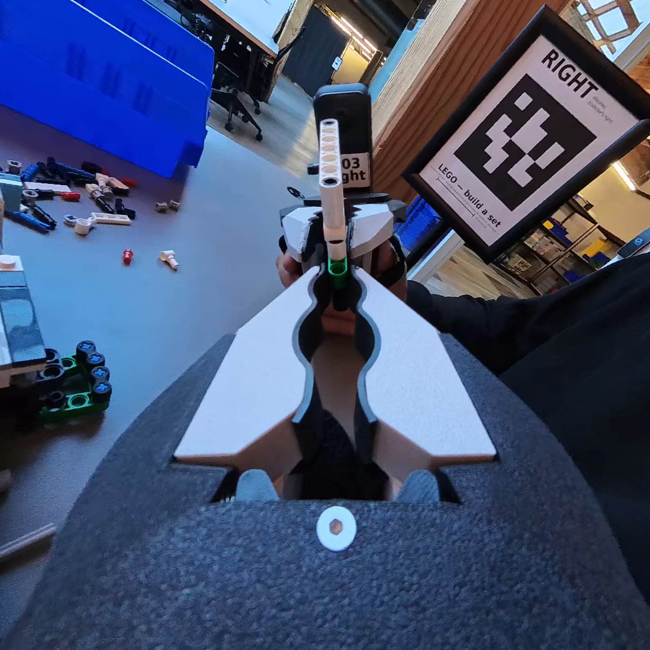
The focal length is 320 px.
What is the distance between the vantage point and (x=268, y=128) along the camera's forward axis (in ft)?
11.789

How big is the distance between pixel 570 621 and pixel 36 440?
184 millimetres

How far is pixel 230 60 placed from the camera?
2.738 metres

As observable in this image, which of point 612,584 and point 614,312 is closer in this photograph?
point 612,584

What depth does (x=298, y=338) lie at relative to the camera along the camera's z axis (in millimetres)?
96

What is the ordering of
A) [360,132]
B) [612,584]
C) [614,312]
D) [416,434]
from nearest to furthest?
[612,584] < [416,434] < [360,132] < [614,312]

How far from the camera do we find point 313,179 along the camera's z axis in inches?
117.05

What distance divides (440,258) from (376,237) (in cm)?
240.2

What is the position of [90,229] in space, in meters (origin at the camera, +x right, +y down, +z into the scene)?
(-0.166, -0.069, 0.234)

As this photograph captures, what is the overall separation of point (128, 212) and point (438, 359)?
0.908 ft

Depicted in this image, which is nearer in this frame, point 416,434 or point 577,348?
point 416,434

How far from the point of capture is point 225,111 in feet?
10.196

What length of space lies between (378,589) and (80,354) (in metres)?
0.169

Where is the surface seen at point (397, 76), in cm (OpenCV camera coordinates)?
(16.7, -57.1, 68.8)

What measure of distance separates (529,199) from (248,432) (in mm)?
631

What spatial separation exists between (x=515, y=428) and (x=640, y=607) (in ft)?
0.097

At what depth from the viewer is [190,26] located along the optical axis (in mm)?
2458

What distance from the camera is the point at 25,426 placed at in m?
0.136

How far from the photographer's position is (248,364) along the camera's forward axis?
8.8 cm

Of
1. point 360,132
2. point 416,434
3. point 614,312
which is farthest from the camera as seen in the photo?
point 614,312

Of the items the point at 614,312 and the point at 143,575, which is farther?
the point at 614,312

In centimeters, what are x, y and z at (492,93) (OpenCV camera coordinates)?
(28.3, -39.1, 49.9)

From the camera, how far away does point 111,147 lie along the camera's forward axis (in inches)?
12.00
